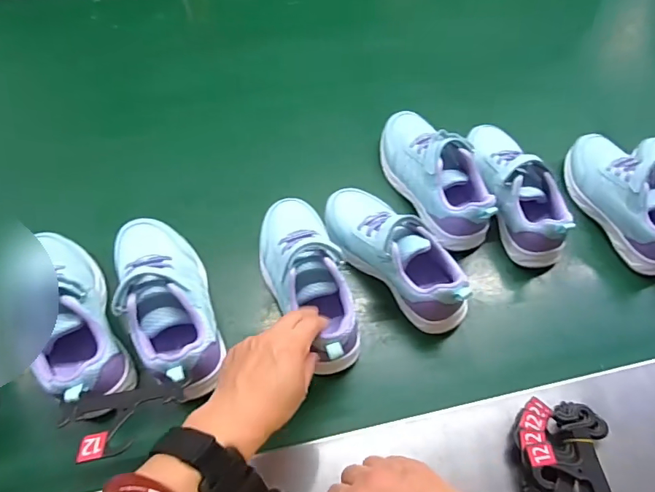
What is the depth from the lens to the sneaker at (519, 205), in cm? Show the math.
Edge pixels: (495, 126), (544, 268)
Real size across the line of sight ≈ 18.4 cm
Size in pixels = √((544 - 495)² + (268 - 126)²) = 150 px
Focal length ≈ 460 px
Depth = focal length × real size / size in pixels = 460 × 18.4 / 150 = 56.4 cm
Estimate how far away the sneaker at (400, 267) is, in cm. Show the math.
Edge pixels: (332, 193), (465, 319)
Real size across the line of sight ≈ 20.1 cm
Size in pixels = √((465 - 332)² + (319 - 193)²) = 183 px
Depth = focal length × real size / size in pixels = 460 × 20.1 / 183 = 50.5 cm
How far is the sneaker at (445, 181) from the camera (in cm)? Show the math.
Edge pixels: (388, 119), (486, 236)
Real size across the line of sight ≈ 18.7 cm
Size in pixels = √((486 - 388)² + (236 - 119)²) = 153 px
Depth = focal length × real size / size in pixels = 460 × 18.7 / 153 = 56.2 cm
